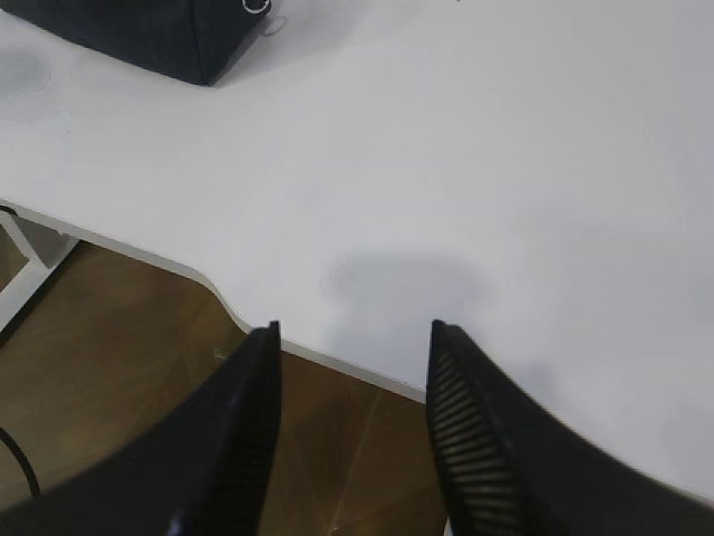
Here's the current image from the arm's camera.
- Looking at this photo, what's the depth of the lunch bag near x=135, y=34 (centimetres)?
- 43.7 cm
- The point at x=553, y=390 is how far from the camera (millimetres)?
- 331 mm
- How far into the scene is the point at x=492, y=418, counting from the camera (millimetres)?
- 82 mm
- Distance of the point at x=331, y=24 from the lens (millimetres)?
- 526 mm
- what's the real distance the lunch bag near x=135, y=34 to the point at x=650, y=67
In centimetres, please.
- 45.7 cm
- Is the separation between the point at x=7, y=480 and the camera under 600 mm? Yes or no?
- No
